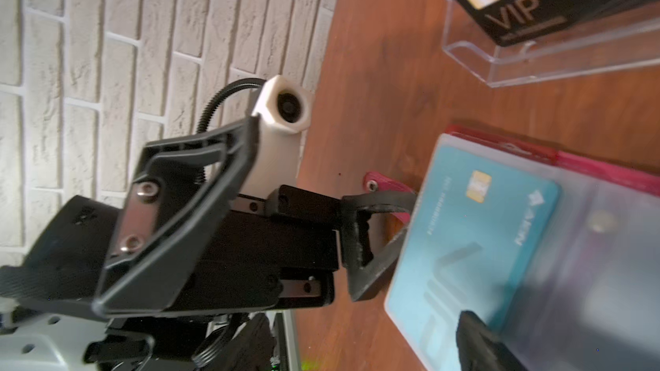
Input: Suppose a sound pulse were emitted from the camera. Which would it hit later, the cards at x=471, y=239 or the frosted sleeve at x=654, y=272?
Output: the cards
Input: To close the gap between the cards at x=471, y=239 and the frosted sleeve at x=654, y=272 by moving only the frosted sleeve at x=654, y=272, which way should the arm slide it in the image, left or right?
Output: left
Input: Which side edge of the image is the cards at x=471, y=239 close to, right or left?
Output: right
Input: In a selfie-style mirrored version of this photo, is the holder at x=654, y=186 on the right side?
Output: no
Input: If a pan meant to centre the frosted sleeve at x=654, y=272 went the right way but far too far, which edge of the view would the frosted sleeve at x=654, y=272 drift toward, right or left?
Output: left
